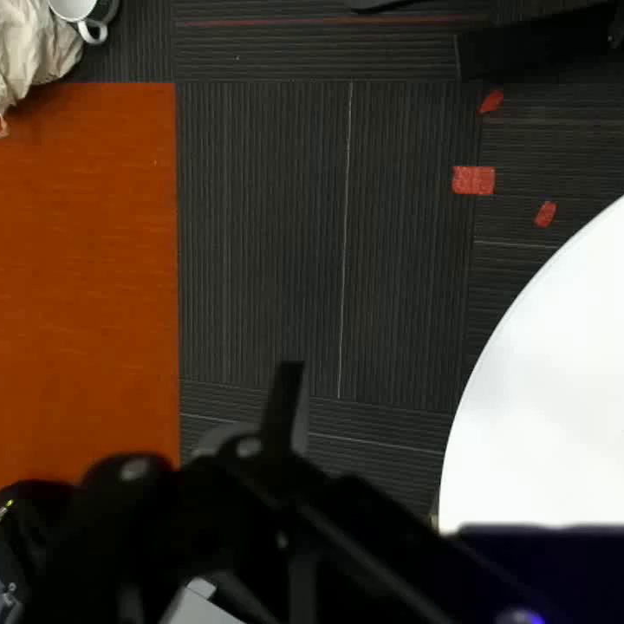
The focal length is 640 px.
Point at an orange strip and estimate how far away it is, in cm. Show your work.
Position in the image: (60, 193)
Edges: (53, 85), (70, 479)
Size in the image = sqrt((70 - 53)^2 + (479 - 85)^2) = 394 px
True size ≈ 91.5 cm
Depth = focal length * true size / size in the image = 640 * 91.5 / 394 = 148.6 cm
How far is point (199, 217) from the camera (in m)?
1.32
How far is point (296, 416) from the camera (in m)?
0.13
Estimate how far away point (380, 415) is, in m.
1.29
